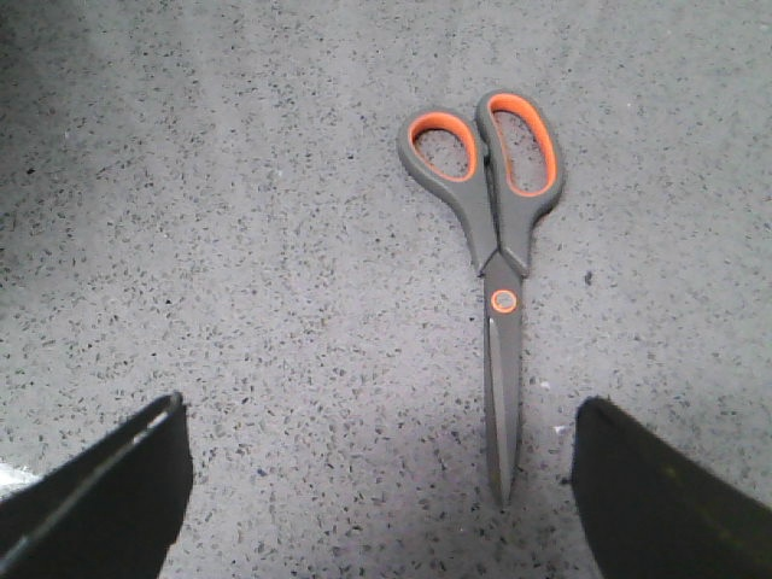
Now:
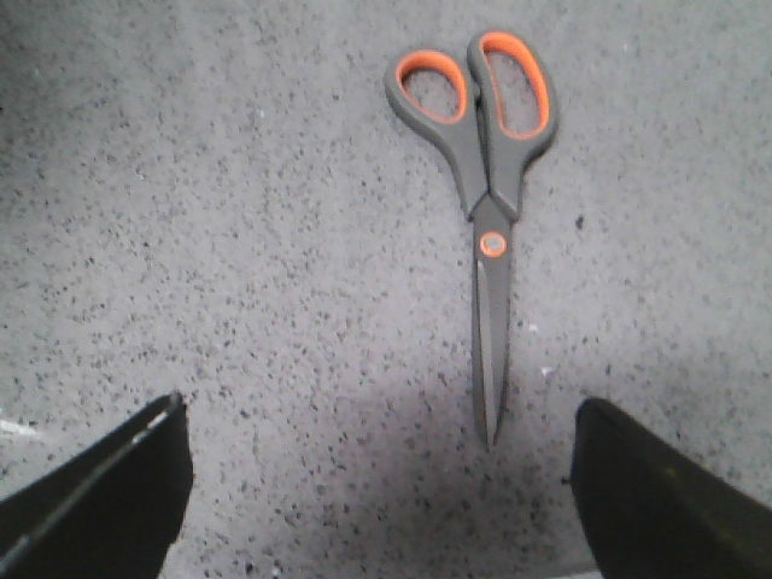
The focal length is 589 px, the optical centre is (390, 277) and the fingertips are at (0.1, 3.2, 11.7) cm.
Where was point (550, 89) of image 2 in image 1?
[557, 148]
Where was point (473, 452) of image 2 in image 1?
[488, 514]
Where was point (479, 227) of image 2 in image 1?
[490, 283]
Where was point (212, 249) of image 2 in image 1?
[232, 305]
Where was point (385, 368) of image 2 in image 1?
[399, 426]
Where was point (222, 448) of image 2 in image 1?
[239, 507]
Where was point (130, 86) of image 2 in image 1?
[155, 147]
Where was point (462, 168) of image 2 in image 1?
[473, 225]
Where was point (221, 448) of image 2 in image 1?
[238, 507]
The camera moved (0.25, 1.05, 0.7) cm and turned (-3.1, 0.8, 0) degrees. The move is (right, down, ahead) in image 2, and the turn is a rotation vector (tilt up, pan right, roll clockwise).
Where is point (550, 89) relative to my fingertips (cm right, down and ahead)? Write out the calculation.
In image 1: (557, 148)
Lens distortion: small
With the camera's turn undone = (557, 148) rotated by (3.1, -0.8, 0) degrees = (550, 115)
Disparity in y = 115 - 89 = 26 px
Pixels from centre = 115 - 277 = -162 px
Depth = (focal length * move down - pixels from centre * move ahead) / disparity = (589 * 1.05 - (-162) * 0.7) / 26 = (618.45 - (-113.4)) / 26 = 731.85 / 26 = 28.1 cm
Right of the camera = (x - centre x) * depth / focal length = (550 - 390) * 28.1 / 589 = 7.6 cm
Down from the camera = (y - centre y) * depth / focal length = (89 - 277) * 28.1 / 589 = -9.0 cm
From the fingertips = (right, down, depth) - fingertips = (7.6, -9.0, 28.1) - (0.1, 3.2, 11.7) = (7.5, -12.2, 16.4) cm
Between the fingers? no
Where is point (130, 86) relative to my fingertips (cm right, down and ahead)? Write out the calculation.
In image 1: (155, 147)
Lens distortion: small
With the camera's turn undone = (155, 147) rotated by (3.1, -0.8, 0) degrees = (142, 112)
Disparity in y = 112 - 86 = 26 px
Pixels from centre = 112 - 277 = -165 px
Depth = (focal length * move down - pixels from centre * move ahead) / disparity = (589 * 1.05 - (-165) * 0.7) / 26 = (618.45 - (-115.5)) / 26 = 733.95 / 26 = 28.2 cm
Right of the camera ≈ -12.3 cm
Down from the camera ≈ -9.0 cm
From the fingertips = (right, down, depth) - fingertips = (-12.3, -9.0, 28.2) - (0.1, 3.2, 11.7) = (-12.4, -12.2, 16.5) cm
Between the fingers? no
